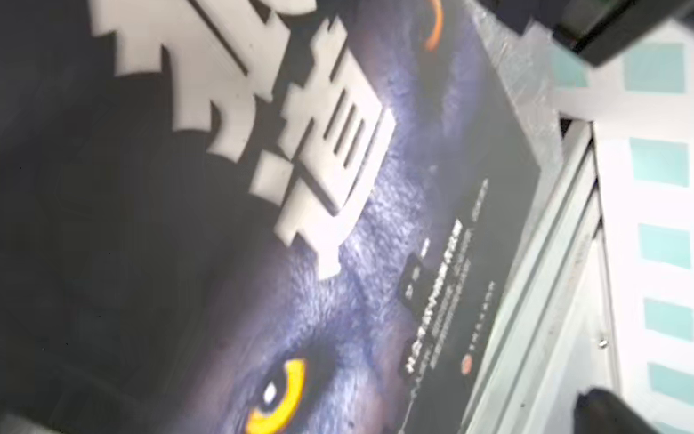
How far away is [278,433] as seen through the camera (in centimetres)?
15.3

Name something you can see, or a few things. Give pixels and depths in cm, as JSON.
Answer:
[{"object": "wolf book", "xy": [148, 122], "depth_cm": 10.4}]

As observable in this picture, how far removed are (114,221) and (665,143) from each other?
1.166 feet

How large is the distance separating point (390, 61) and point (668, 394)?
1.408 feet

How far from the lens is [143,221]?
10.8 cm

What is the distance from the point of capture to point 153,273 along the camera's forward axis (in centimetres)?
11.2

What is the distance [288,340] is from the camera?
150 mm

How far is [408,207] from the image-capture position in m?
0.187

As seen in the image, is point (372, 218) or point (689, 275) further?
point (689, 275)

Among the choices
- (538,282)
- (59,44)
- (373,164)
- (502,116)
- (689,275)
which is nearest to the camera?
(59,44)

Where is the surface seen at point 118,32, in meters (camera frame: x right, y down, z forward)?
(-0.039, -0.030, 0.095)

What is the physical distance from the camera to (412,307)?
198mm

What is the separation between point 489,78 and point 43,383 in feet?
0.578

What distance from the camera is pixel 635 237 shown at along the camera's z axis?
42.7 cm

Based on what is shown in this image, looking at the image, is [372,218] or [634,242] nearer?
[372,218]

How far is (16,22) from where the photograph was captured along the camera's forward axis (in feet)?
0.266

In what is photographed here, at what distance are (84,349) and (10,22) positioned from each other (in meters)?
0.053

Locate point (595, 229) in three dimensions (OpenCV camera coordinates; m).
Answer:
(0.157, 0.003, 0.416)
